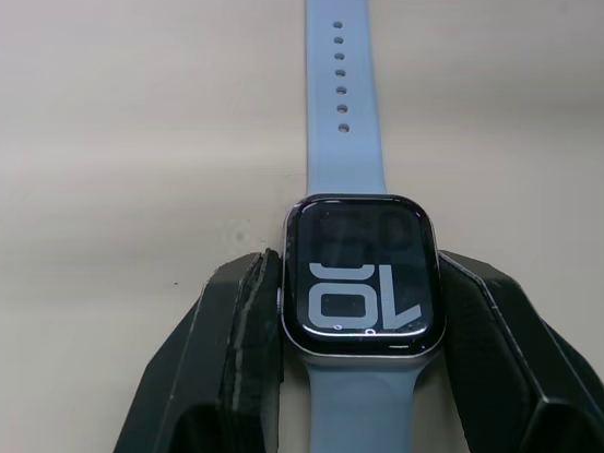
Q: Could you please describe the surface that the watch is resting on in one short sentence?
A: The watch is on a plain, pale, smooth-looking surface.
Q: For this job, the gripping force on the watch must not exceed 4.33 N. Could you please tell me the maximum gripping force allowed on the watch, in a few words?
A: 4.33 N at most
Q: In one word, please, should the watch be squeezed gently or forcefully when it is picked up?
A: Gently
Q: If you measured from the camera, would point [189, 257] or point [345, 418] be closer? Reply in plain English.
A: It looks like point [345, 418] is nearer.
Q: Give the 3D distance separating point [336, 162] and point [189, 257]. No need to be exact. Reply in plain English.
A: 5 centimetres or so.
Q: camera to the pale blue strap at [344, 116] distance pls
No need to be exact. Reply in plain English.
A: I'd say 13 centimetres.
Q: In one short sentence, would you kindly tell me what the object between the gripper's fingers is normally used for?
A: It is normally worn on the wrist to tell the time and show information.
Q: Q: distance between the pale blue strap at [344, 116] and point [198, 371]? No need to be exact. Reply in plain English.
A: Close to 9 centimetres.
